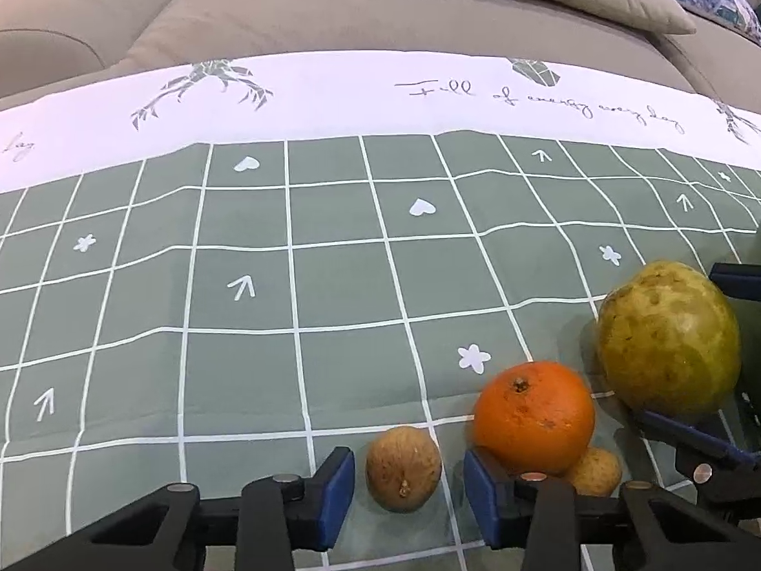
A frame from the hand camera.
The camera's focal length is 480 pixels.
To push the cloth at (212, 298) off the nearer of the photo's left and right edges, which side of it do I poke, left or right?
A. right
B. left
A
Using clock directions with 12 straight ahead, is the cloth at (212, 298) nearer 9 o'clock or 3 o'clock for someone behind the camera facing the same way?
A. 9 o'clock
B. 3 o'clock
A
